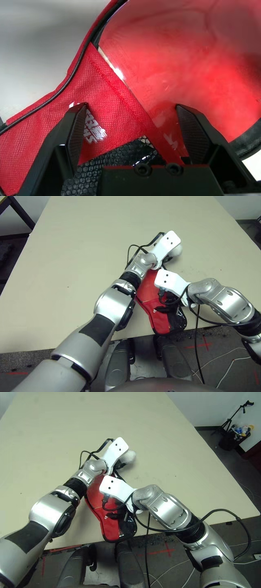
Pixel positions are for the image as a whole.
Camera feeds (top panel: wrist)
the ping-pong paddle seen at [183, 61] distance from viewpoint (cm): 13
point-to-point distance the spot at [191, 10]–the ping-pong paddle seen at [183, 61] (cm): 4
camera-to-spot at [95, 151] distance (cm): 12
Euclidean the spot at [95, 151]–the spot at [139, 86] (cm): 6
